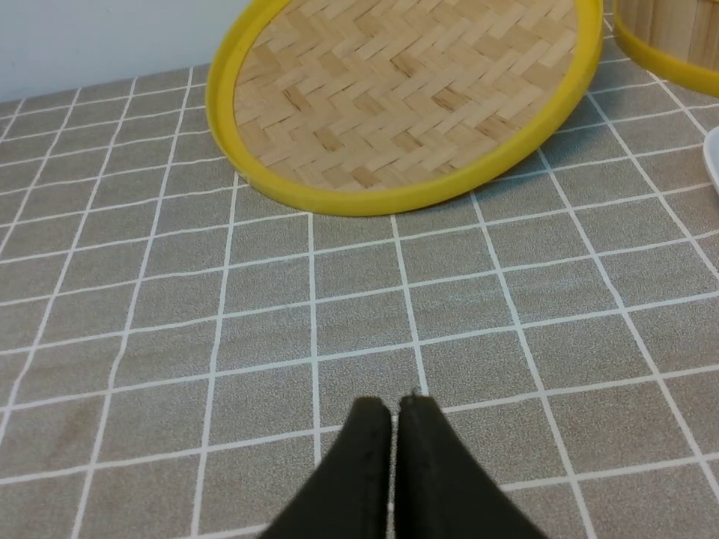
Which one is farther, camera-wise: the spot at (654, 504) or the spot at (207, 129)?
That's the spot at (207, 129).
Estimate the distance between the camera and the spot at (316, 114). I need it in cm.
It's roughly 46.2 centimeters from the lens.
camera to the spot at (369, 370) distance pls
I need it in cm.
Roughly 30.5 centimeters.
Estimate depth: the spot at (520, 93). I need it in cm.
It's roughly 40.8 centimeters from the lens.
